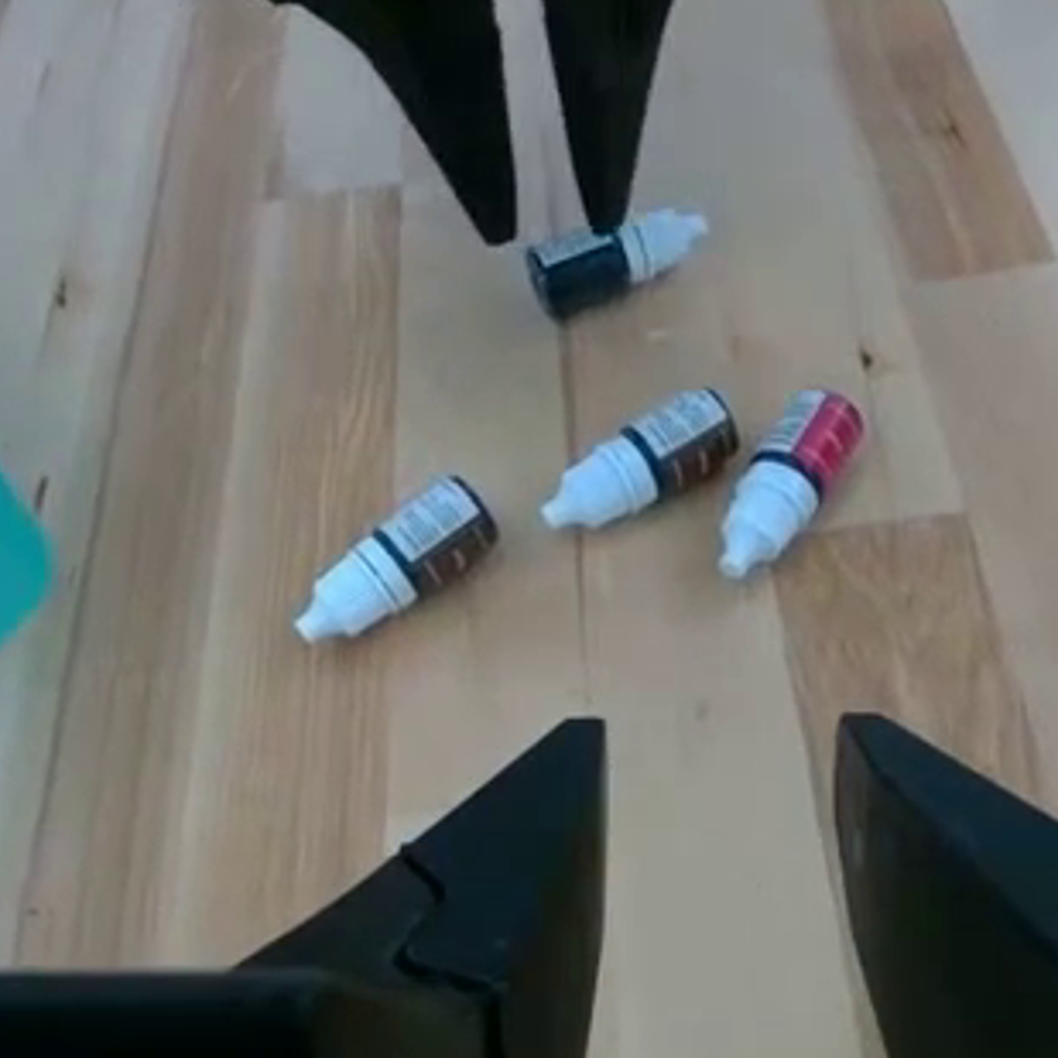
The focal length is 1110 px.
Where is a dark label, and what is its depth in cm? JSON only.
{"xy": [439, 532], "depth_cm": 24.5}
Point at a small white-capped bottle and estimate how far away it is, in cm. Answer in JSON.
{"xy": [676, 446], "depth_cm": 25.1}
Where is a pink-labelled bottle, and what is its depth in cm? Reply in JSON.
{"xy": [806, 453], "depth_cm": 24.5}
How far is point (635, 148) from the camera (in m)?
0.269
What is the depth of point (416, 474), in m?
0.276
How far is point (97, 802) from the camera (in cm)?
23.7
